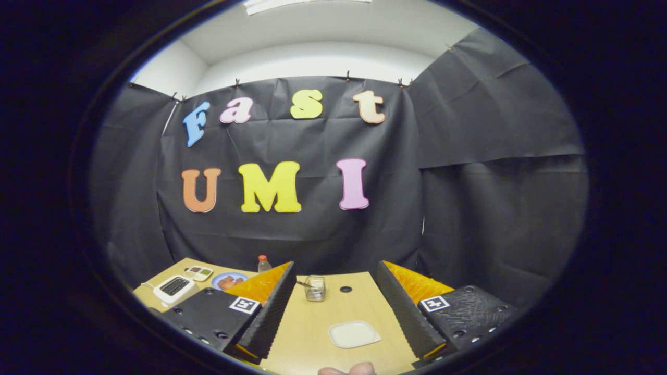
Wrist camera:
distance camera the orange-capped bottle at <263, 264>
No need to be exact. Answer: 0.55 m.
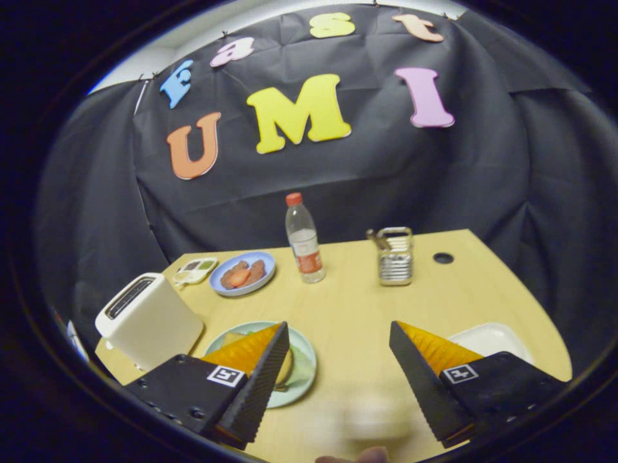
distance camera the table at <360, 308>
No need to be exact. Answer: 0.37 m.
